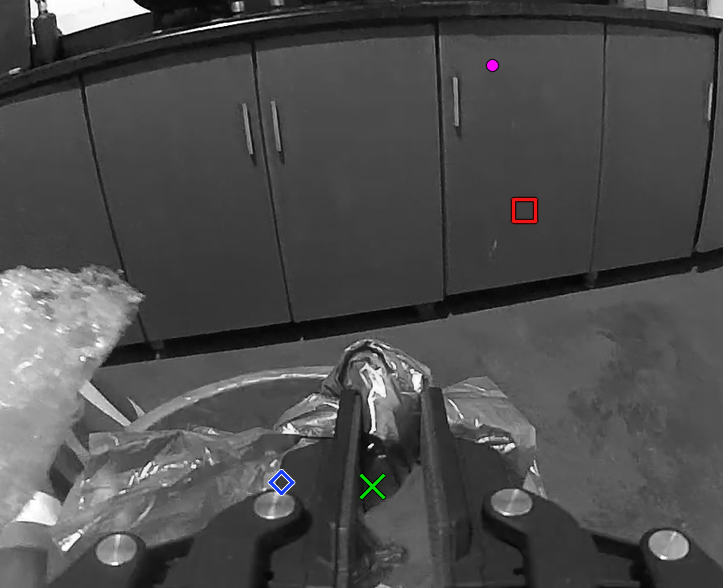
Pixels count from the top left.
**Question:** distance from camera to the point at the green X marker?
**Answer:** About 4.6 inches.

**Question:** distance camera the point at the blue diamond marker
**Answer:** About 3.5 inches.

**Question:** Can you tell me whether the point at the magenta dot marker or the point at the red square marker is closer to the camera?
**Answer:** The point at the magenta dot marker.

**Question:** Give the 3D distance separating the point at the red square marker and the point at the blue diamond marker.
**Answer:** About 47.1 inches.

